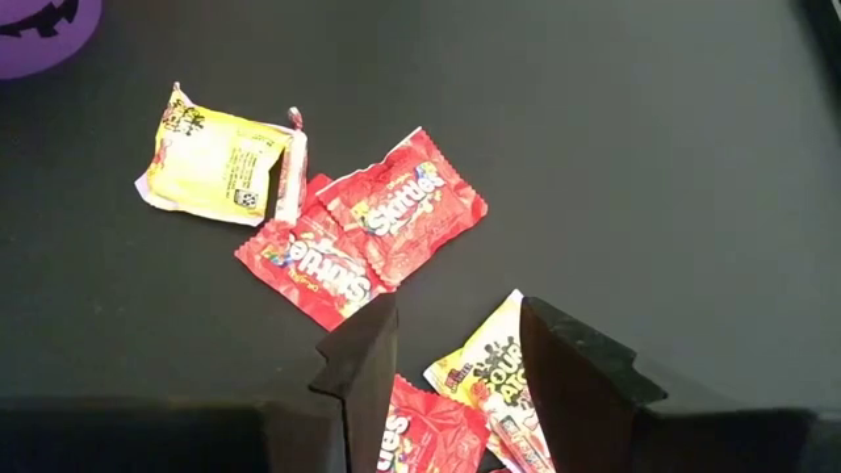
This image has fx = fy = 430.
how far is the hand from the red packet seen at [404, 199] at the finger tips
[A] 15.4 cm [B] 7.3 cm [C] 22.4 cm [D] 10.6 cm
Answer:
[A] 15.4 cm
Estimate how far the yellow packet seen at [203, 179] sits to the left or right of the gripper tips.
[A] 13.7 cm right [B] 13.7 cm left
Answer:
[B] 13.7 cm left
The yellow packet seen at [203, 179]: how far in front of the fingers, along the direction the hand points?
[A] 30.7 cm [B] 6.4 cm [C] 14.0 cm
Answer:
[C] 14.0 cm
